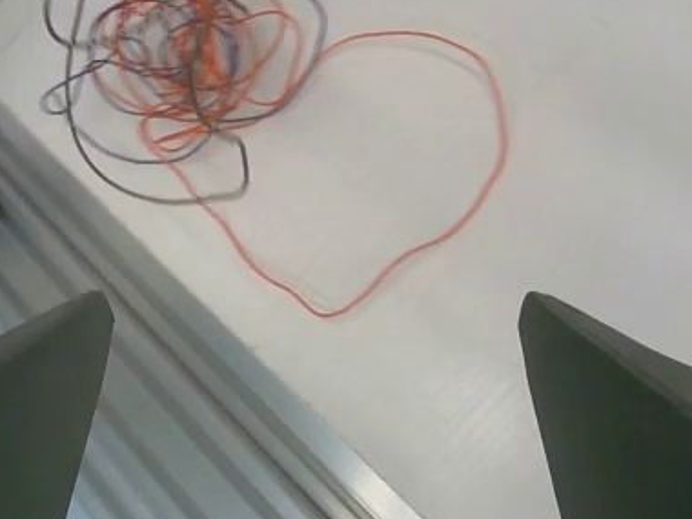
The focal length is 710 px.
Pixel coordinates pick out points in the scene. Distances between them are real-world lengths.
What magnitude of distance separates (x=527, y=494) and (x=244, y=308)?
0.584 feet

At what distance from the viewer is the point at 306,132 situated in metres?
0.43

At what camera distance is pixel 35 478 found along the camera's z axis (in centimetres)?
11.3

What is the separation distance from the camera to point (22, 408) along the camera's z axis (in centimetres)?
10.8

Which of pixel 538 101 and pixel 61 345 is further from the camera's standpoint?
pixel 538 101

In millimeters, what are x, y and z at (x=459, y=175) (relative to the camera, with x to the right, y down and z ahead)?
(64, -48, 401)

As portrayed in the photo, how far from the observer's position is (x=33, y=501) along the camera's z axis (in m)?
0.11

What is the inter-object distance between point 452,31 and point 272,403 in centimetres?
24.0

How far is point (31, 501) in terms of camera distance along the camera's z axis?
11.2cm

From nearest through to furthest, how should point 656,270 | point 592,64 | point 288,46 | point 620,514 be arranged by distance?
point 620,514 → point 656,270 → point 592,64 → point 288,46

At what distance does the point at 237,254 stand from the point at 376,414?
0.403 ft

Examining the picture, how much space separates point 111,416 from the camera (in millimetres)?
414

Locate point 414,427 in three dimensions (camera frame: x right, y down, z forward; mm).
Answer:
(35, 84, 374)

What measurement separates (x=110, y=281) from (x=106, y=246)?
23 mm

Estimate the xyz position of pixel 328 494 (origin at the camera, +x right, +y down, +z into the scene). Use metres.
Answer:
(-0.009, 0.120, 0.376)

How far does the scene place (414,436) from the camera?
0.37 meters

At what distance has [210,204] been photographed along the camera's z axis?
434 millimetres

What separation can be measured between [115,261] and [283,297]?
0.12 metres

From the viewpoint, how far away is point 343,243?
0.41m

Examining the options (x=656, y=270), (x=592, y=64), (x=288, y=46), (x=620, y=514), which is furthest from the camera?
(x=288, y=46)

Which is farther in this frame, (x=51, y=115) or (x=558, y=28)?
(x=51, y=115)

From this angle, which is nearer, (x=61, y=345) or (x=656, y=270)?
(x=61, y=345)

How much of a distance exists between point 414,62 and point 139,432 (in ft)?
0.88
